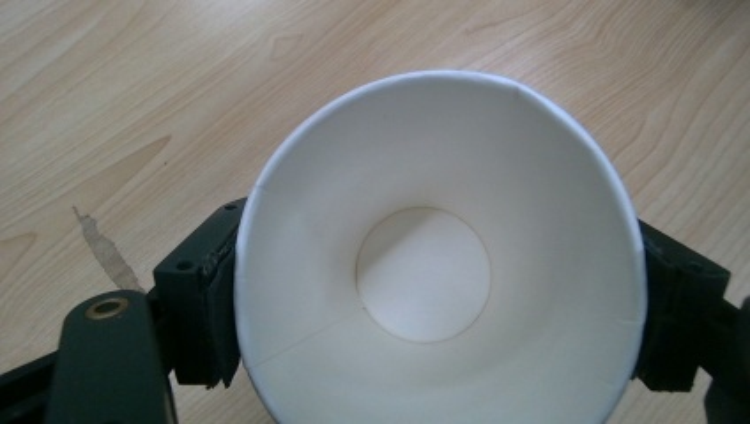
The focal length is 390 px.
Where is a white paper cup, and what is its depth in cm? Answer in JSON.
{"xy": [441, 278], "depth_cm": 12.3}
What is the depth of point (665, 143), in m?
0.188
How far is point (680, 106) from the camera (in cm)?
19.4
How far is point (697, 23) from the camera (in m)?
0.208
